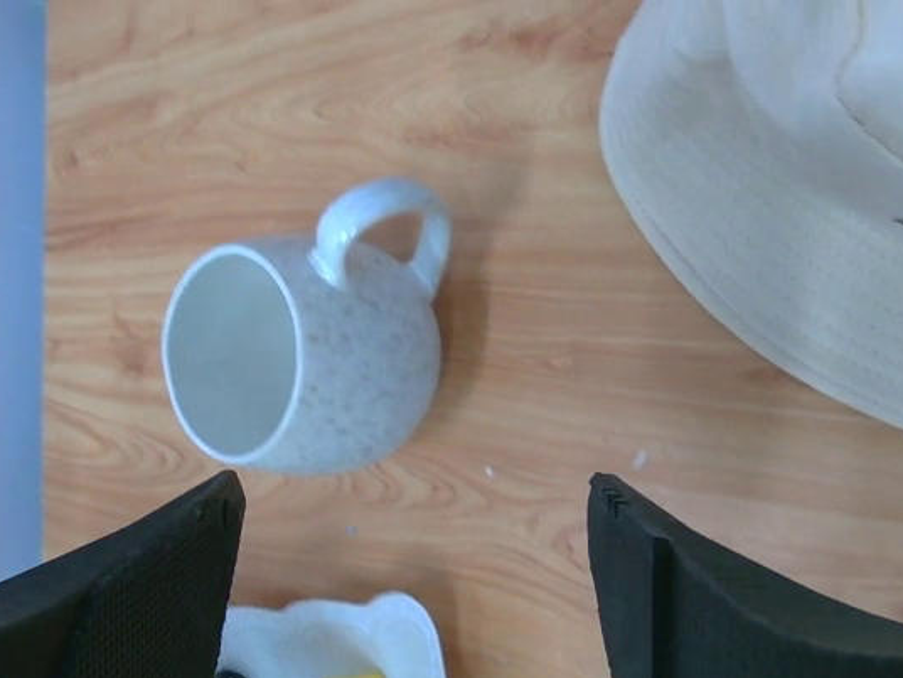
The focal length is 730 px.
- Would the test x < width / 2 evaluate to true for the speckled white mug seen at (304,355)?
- Yes.
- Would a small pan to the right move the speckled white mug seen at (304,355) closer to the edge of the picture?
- Yes.
